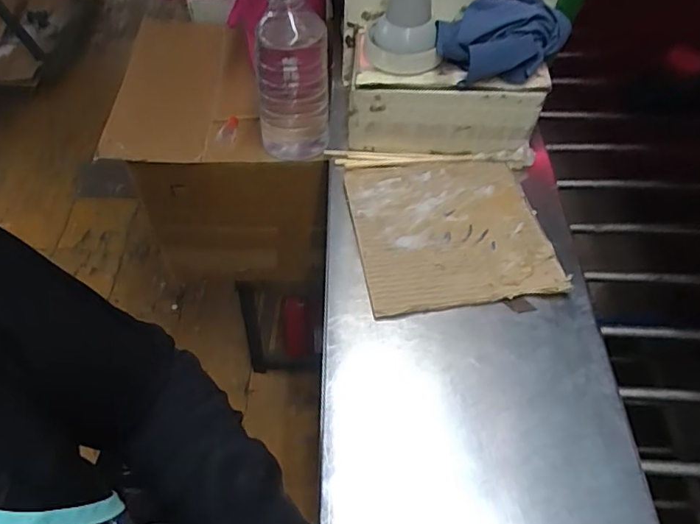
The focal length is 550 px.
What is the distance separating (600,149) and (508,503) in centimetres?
48.0

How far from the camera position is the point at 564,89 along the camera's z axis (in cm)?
75.9

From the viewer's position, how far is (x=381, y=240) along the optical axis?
0.543 meters

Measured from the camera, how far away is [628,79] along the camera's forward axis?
76.3 cm

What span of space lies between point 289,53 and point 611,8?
0.402m

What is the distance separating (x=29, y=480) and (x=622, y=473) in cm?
40.2

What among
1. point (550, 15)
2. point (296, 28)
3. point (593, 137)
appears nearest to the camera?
point (550, 15)

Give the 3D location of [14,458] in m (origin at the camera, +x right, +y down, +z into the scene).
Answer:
(-0.121, 0.071, 0.185)

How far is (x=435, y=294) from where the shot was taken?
20.04 inches

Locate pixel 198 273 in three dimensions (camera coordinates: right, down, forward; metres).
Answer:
(-0.273, 0.020, 0.964)

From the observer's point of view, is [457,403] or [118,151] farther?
[118,151]

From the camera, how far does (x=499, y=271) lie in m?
0.524

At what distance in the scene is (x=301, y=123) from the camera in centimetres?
71.1

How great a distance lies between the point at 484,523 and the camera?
0.395m

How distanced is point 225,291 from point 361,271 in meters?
0.934

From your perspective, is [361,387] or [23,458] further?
[361,387]

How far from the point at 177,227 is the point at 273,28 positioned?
355 millimetres

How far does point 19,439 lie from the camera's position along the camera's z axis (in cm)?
18.9

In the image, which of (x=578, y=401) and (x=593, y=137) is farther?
(x=593, y=137)

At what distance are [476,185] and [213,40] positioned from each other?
47.1 cm

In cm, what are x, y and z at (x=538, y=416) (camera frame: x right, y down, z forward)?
(14.6, 12.1, 44.6)

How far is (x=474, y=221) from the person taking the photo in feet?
1.837

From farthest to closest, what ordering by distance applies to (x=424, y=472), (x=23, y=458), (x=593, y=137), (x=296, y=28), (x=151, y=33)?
(x=151, y=33) > (x=593, y=137) > (x=296, y=28) > (x=424, y=472) > (x=23, y=458)
